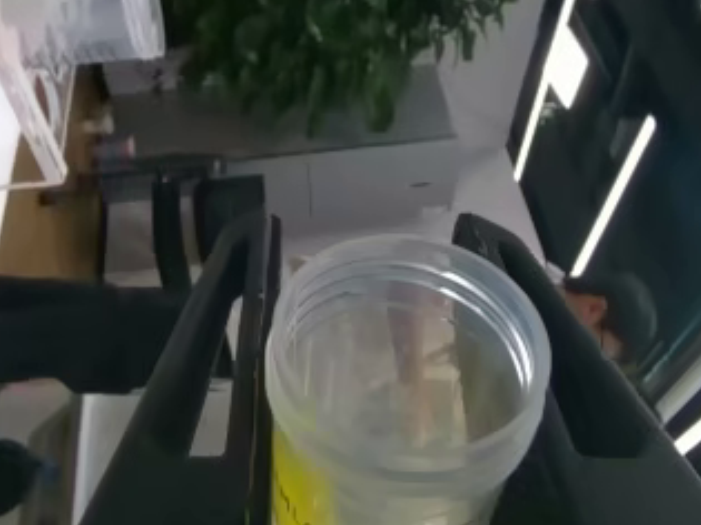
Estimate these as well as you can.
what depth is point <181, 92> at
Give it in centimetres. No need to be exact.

Approx. 348cm

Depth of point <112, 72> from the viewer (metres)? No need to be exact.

Approx. 3.44m

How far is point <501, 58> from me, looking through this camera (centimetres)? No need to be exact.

Approx. 390cm

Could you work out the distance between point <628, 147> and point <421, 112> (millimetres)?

Approx. 1749mm

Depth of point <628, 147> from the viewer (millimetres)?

Approx. 4583mm

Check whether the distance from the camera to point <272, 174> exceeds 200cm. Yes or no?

Yes

